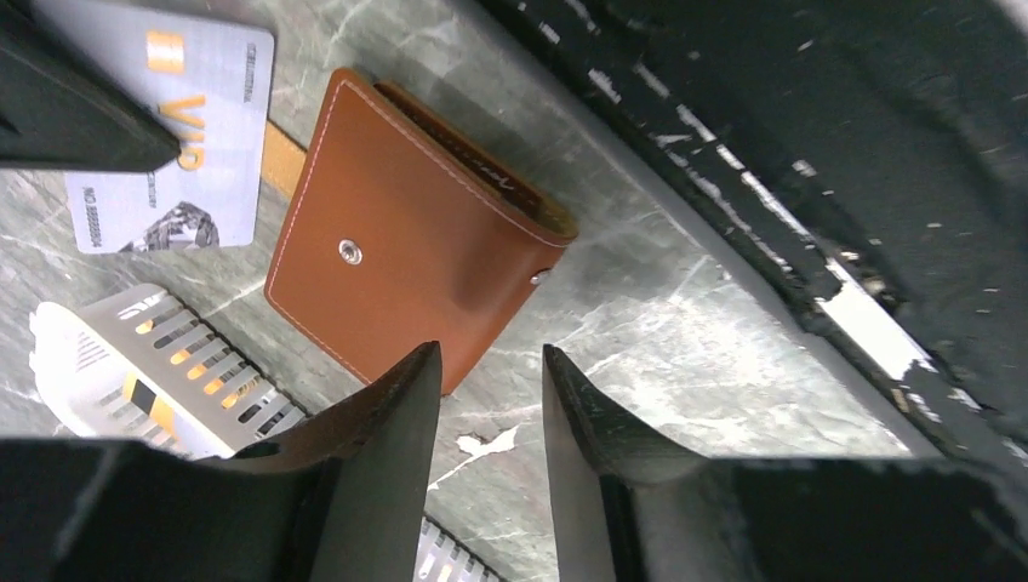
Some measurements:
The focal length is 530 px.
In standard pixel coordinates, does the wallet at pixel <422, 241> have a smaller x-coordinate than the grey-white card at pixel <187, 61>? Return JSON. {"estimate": "no"}
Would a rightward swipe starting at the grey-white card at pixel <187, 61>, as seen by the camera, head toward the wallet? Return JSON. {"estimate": "yes"}
